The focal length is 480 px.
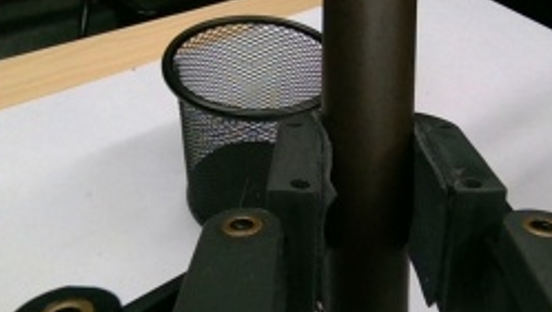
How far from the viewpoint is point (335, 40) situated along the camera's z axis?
82 mm

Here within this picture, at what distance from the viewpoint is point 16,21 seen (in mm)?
1672

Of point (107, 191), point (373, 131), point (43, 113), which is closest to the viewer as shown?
point (373, 131)

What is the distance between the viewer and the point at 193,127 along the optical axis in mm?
234

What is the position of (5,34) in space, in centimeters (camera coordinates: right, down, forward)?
(-83.9, -38.3, 160.9)

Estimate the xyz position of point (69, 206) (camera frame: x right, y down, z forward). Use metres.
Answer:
(-0.119, 0.030, 0.297)

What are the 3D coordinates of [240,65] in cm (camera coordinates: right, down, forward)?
(-2.0, -5.3, 28.2)

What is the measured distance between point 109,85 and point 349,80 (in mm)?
336

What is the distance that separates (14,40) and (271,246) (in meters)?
1.76

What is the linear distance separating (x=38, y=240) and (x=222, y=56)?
0.468ft

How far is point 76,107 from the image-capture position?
36.4 centimetres

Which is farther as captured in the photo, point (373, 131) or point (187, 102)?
point (187, 102)

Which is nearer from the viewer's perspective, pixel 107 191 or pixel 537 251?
pixel 537 251

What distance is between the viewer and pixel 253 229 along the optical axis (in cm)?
6.8

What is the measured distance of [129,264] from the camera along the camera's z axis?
0.27 meters

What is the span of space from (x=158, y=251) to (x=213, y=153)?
74 millimetres

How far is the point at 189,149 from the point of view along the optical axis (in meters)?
0.25

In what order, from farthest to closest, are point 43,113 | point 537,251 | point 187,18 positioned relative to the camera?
point 187,18
point 43,113
point 537,251

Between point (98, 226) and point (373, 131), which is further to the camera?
point (98, 226)

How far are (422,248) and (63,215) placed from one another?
257 mm

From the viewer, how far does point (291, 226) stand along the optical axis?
0.07 meters

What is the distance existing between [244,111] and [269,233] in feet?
0.48

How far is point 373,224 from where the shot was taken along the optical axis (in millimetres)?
85
